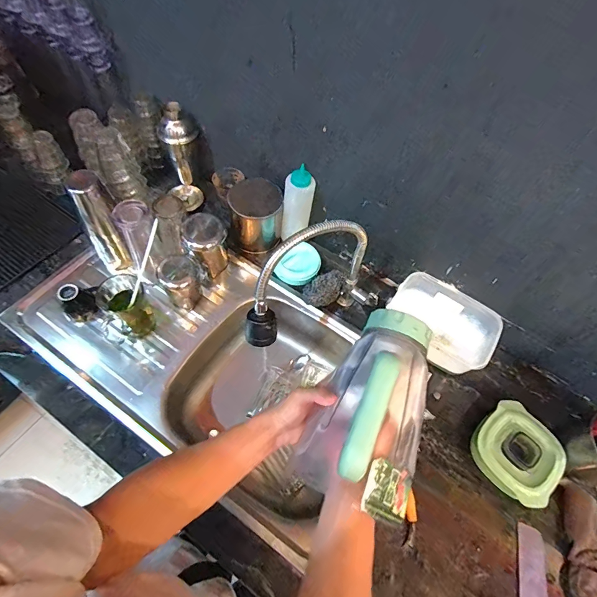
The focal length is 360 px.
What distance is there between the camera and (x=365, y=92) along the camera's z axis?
1.827 ft

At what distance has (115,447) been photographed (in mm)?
597

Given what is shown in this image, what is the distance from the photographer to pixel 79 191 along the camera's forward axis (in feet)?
2.002

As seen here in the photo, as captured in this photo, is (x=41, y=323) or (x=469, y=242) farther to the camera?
(x=41, y=323)

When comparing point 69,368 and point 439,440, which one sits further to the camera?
point 69,368

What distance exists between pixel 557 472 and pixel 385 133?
626 mm

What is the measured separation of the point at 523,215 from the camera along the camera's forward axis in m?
0.529

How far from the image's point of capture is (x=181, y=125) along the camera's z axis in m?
0.780

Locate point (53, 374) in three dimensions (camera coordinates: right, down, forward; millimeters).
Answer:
(-446, 137, 653)

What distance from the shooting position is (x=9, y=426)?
1.328 m

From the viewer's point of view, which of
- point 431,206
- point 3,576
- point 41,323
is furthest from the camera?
point 41,323

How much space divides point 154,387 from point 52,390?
0.177 meters

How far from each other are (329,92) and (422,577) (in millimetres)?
774

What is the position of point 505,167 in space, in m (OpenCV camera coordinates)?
(0.289, -0.183, 0.501)

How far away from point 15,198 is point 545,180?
1.036m

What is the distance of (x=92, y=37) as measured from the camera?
77.2 cm

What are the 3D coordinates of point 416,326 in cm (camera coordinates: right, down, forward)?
(15.8, 3.8, 47.9)

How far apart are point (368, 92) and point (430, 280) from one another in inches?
14.41

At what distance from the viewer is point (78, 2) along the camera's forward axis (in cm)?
73.0

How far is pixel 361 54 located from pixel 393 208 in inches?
9.74

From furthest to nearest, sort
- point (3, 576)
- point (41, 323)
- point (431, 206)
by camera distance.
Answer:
point (41, 323) → point (431, 206) → point (3, 576)

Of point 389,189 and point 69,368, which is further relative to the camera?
point 69,368

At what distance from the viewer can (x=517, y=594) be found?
54.5cm
